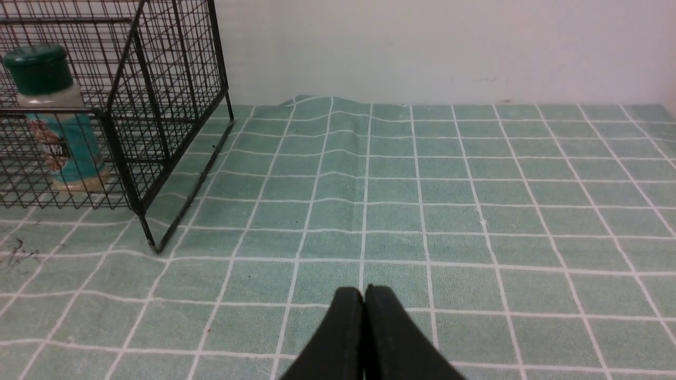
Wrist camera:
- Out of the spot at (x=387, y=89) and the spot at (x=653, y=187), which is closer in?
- the spot at (x=653, y=187)
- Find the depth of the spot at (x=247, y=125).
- 55 cm
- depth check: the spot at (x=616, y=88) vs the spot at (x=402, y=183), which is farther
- the spot at (x=616, y=88)
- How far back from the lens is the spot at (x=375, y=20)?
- 53 cm
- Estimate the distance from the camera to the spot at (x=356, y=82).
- 58 cm
